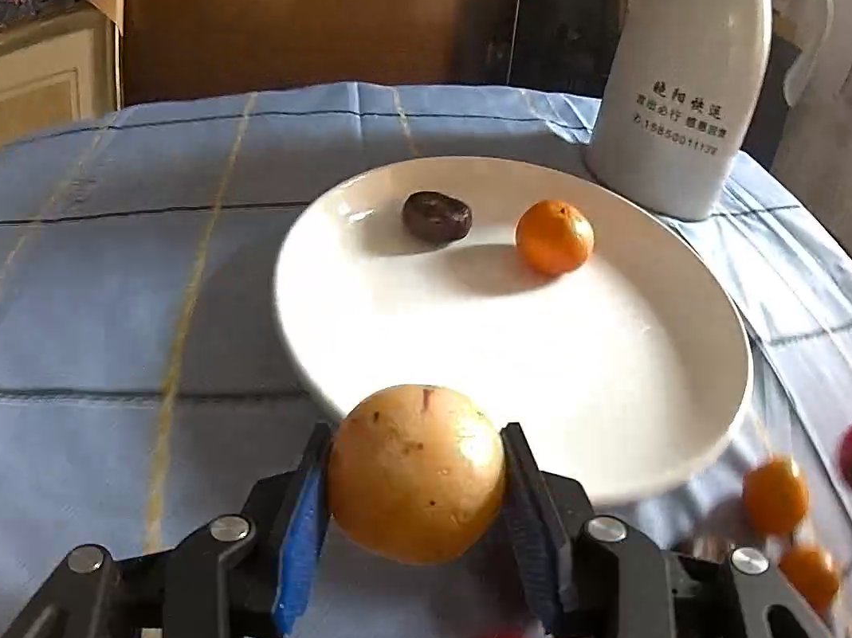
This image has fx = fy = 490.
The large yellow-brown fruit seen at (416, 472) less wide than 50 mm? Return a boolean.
True
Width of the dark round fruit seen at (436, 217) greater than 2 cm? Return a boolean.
True
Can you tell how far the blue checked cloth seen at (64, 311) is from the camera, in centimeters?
23.8 cm.
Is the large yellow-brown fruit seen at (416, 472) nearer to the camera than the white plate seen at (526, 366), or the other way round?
The large yellow-brown fruit.
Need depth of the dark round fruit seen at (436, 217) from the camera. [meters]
0.290 m.
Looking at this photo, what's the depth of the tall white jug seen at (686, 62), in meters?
0.308 m.
